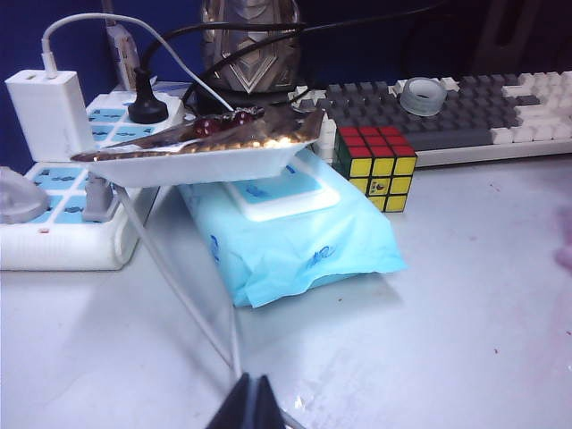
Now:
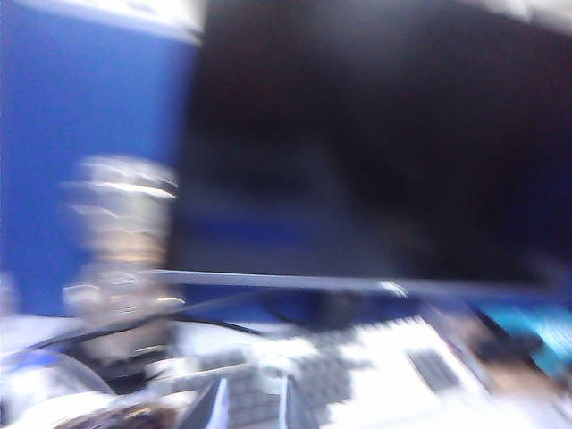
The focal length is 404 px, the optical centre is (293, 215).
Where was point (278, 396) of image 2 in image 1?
[431, 117]
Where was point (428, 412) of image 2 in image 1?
out of view
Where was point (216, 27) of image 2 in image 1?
out of view
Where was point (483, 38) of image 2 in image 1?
out of view
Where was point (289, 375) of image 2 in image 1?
[441, 103]
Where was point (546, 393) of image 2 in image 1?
out of view
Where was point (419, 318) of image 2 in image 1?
out of view
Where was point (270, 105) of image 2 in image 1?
out of view
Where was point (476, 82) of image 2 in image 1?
out of view
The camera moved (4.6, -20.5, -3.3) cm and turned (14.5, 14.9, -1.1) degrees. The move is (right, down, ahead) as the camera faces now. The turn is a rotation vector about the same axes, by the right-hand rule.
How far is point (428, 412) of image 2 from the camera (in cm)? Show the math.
In image 1: out of view, so can't triangulate
Estimated depth ≈ 56.8 cm
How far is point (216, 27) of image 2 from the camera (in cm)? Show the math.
In image 1: out of view, so can't triangulate
Estimated depth ≈ 36.9 cm
